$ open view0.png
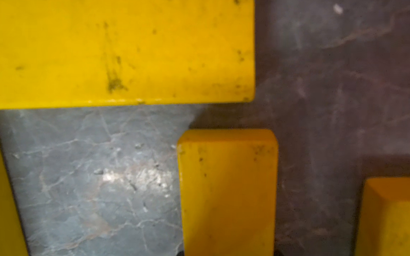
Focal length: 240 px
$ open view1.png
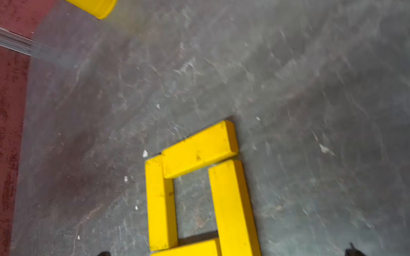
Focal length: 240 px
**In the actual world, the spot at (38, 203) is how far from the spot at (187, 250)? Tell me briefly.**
They're about 44.0 cm apart.

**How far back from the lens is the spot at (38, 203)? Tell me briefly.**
I'd estimate 52.4 cm.

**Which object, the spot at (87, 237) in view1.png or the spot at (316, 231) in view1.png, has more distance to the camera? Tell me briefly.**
The spot at (87, 237) in view1.png is further away.

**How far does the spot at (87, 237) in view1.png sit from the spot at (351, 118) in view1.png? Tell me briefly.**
My estimate is 38.6 cm.

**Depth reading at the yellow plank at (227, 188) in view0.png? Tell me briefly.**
Depth: 7.4 cm.

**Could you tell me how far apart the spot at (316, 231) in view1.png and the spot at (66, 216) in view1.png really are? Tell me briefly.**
My estimate is 41.7 cm.

